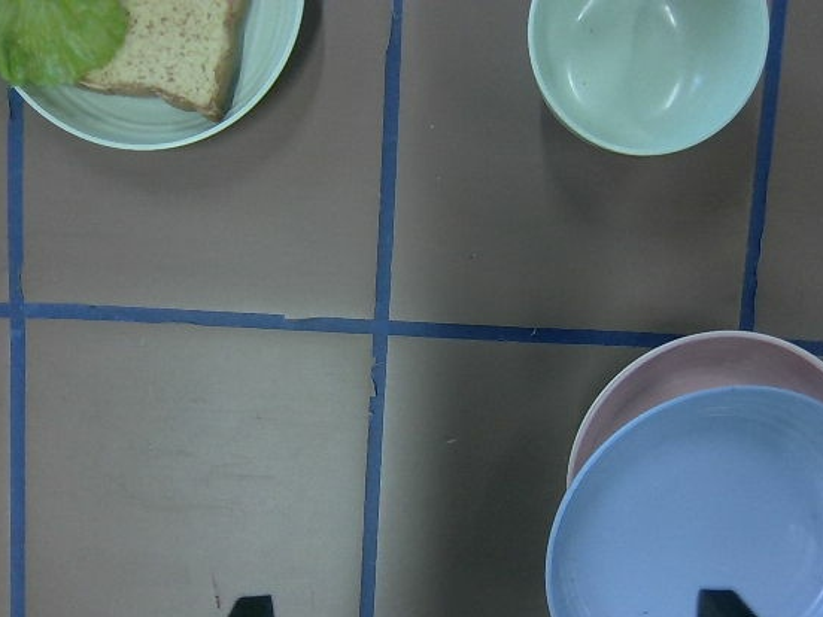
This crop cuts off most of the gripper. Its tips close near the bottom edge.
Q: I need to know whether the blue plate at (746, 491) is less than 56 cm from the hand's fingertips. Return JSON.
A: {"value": true}
